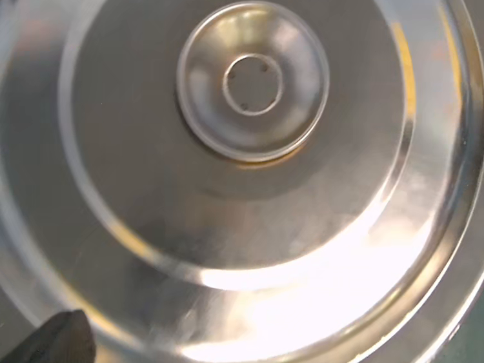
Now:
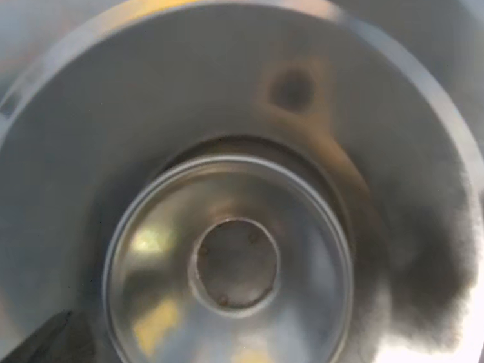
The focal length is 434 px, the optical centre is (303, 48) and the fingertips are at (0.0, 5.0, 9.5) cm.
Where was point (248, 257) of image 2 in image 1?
[260, 81]
